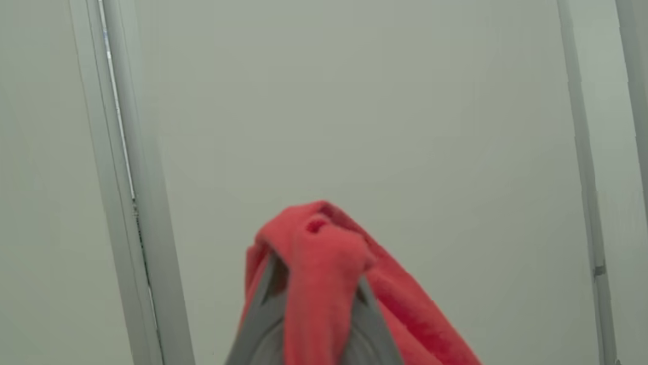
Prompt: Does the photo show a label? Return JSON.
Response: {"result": false}

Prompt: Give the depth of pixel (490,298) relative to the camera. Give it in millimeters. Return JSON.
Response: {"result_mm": 764}

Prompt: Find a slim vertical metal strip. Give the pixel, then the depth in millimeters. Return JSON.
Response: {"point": [117, 175], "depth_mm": 461}

